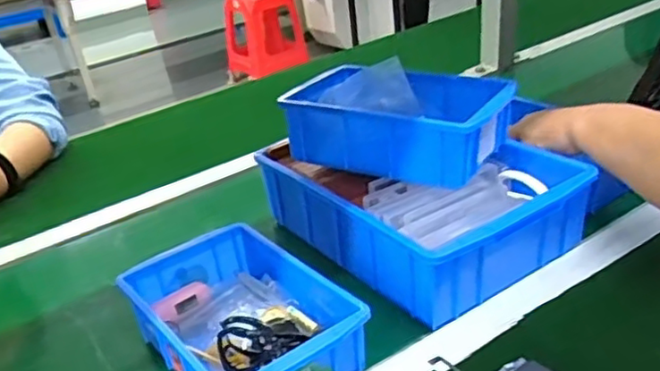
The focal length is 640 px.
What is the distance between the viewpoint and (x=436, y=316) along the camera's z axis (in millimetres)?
536

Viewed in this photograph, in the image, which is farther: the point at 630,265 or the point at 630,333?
the point at 630,265

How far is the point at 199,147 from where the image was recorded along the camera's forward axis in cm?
94.7

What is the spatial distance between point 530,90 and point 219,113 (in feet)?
1.872

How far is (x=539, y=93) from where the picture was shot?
119.9 cm

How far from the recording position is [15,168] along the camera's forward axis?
0.891 metres

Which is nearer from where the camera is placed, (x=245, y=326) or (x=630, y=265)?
(x=245, y=326)

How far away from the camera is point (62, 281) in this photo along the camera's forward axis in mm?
718

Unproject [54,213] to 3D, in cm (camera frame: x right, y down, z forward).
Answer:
(-36.3, 3.9, 83.2)

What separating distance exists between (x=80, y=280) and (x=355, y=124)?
0.376 meters

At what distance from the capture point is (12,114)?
0.956m

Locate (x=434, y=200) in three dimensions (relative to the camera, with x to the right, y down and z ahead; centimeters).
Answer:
(9.2, 1.6, 57.7)

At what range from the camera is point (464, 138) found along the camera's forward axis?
0.551 metres

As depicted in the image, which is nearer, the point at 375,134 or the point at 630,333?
the point at 630,333

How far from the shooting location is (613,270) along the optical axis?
1.885 feet

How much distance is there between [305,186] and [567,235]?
10.01 inches

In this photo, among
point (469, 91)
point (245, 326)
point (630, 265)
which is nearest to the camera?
point (245, 326)

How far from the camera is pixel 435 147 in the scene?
56.0 cm

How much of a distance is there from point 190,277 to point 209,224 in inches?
7.69

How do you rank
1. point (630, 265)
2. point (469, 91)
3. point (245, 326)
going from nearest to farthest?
point (245, 326)
point (630, 265)
point (469, 91)

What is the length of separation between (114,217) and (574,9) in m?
0.997

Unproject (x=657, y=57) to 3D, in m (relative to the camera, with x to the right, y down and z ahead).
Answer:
(0.340, -0.129, 0.697)
